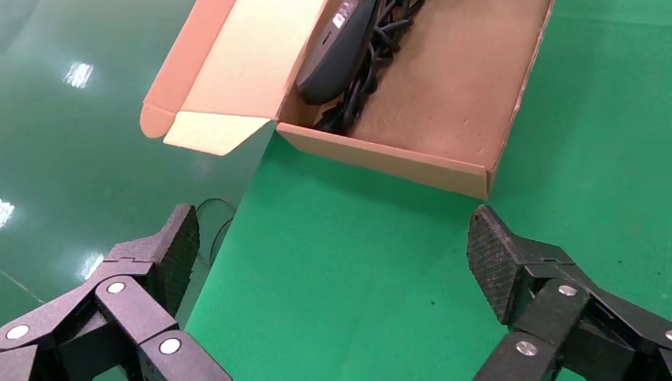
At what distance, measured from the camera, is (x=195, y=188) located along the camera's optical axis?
0.442m

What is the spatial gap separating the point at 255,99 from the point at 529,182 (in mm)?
262

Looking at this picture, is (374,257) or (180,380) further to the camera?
(374,257)

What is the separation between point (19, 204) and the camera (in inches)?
20.40

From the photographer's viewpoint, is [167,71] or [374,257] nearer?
[374,257]

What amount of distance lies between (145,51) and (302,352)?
1.373ft

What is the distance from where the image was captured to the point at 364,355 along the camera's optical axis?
1.083 ft

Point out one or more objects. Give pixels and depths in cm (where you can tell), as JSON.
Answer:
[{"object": "black mouse", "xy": [337, 41], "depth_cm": 34.6}, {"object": "power cord", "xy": [391, 2]}]

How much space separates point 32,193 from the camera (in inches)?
20.31

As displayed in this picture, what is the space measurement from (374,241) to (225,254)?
142mm

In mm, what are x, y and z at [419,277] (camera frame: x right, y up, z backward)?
(64, -68, -336)

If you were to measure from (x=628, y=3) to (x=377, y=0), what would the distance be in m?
0.198

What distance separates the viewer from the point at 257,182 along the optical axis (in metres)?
0.405

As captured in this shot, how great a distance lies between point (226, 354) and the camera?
1.192 feet

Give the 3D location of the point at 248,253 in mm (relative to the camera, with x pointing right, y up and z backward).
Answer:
(-82, -58, -386)

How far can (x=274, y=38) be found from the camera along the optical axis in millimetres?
443

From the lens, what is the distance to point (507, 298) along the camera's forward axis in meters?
0.128

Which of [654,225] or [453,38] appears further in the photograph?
[453,38]
